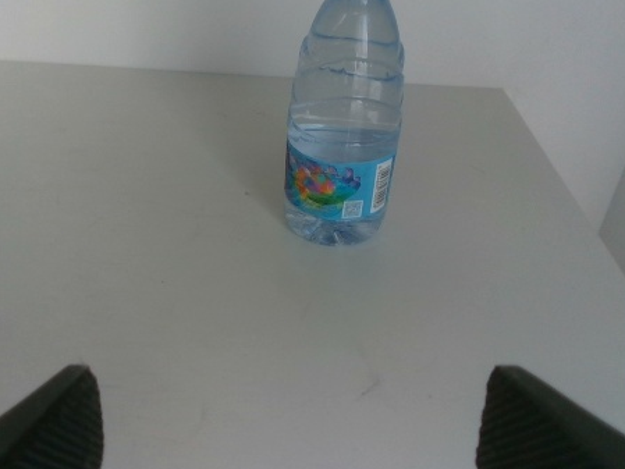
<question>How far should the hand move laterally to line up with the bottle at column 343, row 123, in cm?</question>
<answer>3.7 cm to the right</answer>
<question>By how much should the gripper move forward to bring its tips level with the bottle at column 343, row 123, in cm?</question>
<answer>Around 24.5 cm</answer>
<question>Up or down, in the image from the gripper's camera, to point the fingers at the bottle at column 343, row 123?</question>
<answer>Up</answer>
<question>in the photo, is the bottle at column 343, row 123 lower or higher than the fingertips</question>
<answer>Higher</answer>
